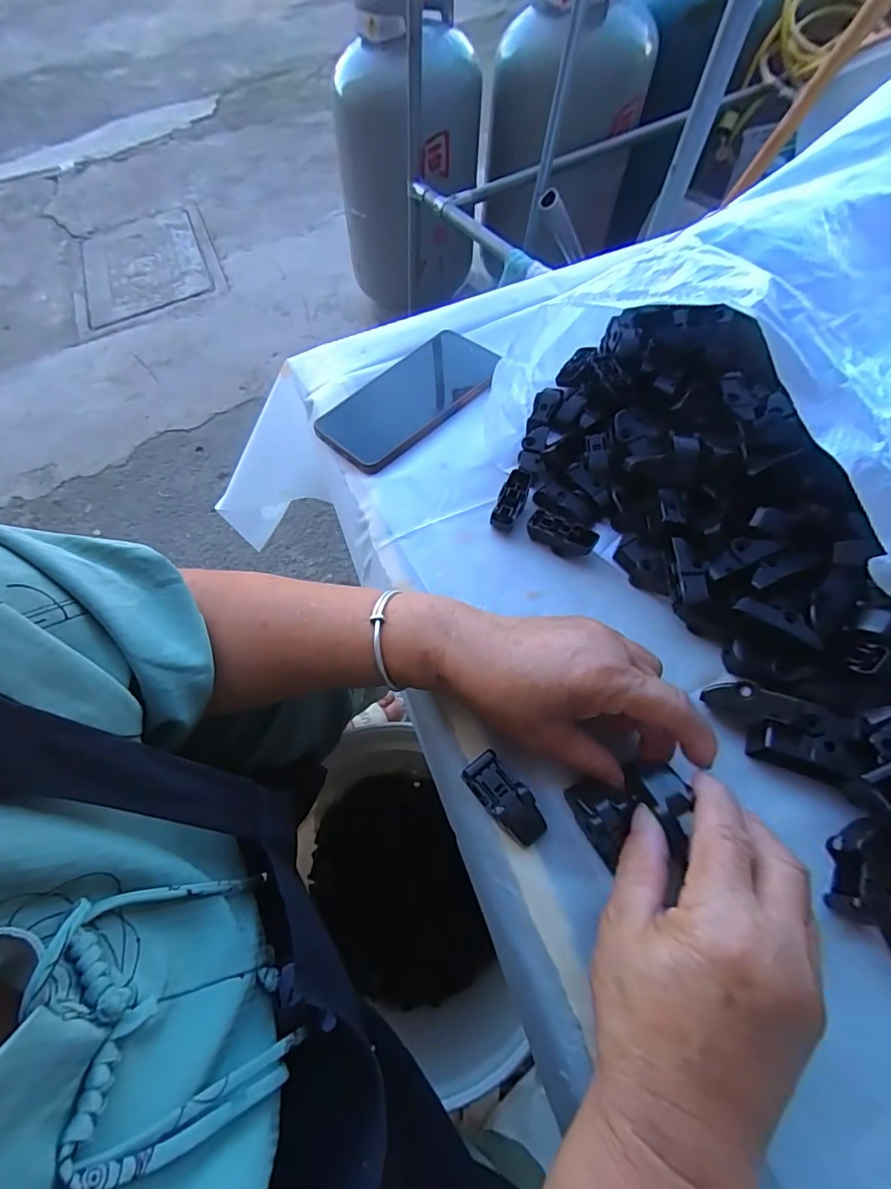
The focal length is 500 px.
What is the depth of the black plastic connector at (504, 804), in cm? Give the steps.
Endpoints: (471, 761), (541, 837)
Actual size: about 5.6 cm
Size in pixels = sqrt((541 - 471)^2 + (837 - 761)^2) = 103 px
Depth = focal length * actual size / size in pixels = 500 * 5.6 / 103 = 27.2 cm
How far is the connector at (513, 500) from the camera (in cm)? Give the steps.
Endpoints: (525, 471), (497, 531)
Actual size: about 4.8 cm
Size in pixels = sqrt((525 - 497)^2 + (531 - 471)^2) = 66 px
Depth = focal length * actual size / size in pixels = 500 * 4.8 / 66 = 36.4 cm
